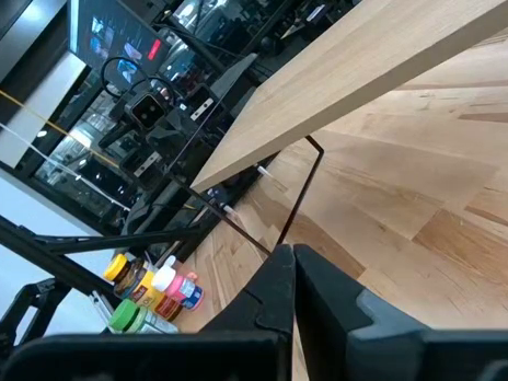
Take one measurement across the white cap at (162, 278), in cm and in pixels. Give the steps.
True span ≈ 4.0 cm
Edges: (155, 289), (170, 267)
Span in pixels = √((170 − 155)² + (289 − 267)²) = 27 px
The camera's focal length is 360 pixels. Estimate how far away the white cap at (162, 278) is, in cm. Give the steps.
Distance = focal length × true span / span in pixels = 360 × 4.0 / 27 = 53.3 cm
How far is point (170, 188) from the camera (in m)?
1.193
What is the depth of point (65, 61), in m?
2.839
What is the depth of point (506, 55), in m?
0.369
